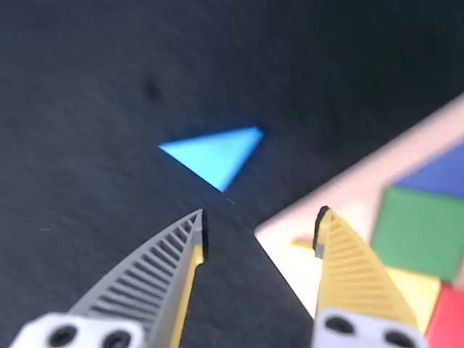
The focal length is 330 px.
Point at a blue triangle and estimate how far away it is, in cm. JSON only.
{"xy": [214, 156], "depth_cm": 15.1}
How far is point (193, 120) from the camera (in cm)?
15.2
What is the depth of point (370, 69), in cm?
13.3
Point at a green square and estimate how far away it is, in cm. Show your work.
Position in the image: (417, 237)
Endpoints: (411, 269), (430, 194)
Size in the image = √((430 - 411)² + (269 - 194)²) = 77 px
Actual size ≈ 3.4 cm
Distance from the camera = focal length · actual size / size in the image = 330 · 3.4 / 77 = 14.6 cm
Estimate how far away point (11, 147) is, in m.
0.176
